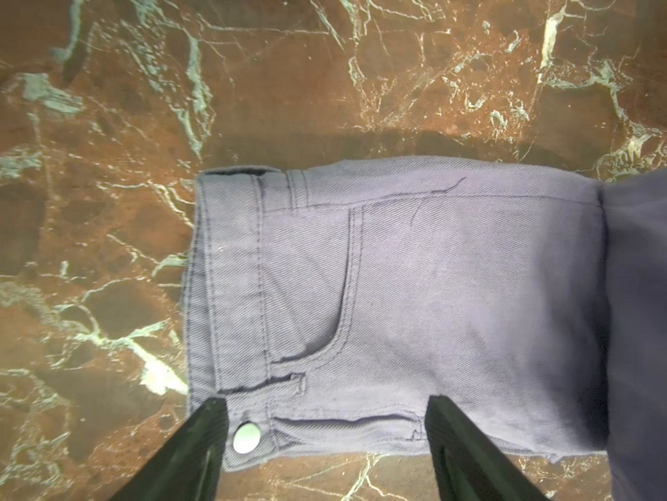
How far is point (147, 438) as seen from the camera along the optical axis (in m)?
0.206

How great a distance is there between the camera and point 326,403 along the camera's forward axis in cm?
19.5

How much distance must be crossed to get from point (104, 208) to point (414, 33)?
0.241m

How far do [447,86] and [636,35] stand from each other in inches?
6.91

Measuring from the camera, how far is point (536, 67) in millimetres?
224

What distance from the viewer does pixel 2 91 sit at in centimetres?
15.9

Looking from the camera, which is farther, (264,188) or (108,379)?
(108,379)

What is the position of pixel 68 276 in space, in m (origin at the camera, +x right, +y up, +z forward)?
(-0.176, -0.016, 0.180)

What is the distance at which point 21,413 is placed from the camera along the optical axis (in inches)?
7.34

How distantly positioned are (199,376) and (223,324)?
0.041 metres

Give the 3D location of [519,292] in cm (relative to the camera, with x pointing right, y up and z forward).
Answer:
(13.7, -2.9, 21.1)

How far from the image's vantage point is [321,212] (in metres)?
0.180

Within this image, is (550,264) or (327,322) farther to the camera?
(550,264)

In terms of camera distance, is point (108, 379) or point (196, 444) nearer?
point (196, 444)

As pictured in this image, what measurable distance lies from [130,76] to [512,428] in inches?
14.09

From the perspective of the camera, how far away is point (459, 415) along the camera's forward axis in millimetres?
81

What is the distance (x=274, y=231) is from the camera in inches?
6.91
